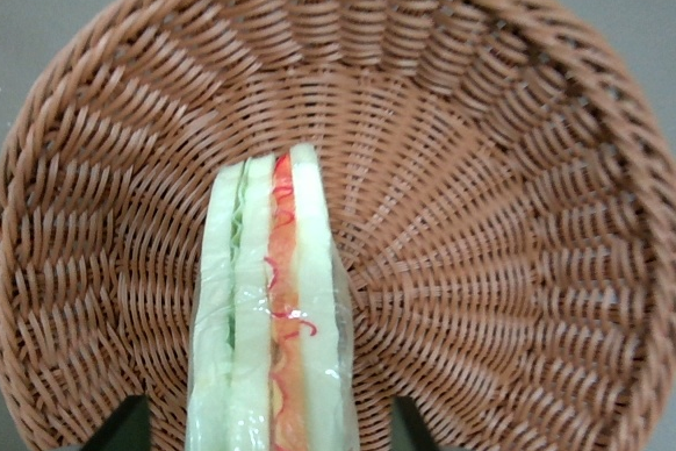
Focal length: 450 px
the sandwich near 271,326 depth (m) = 0.15
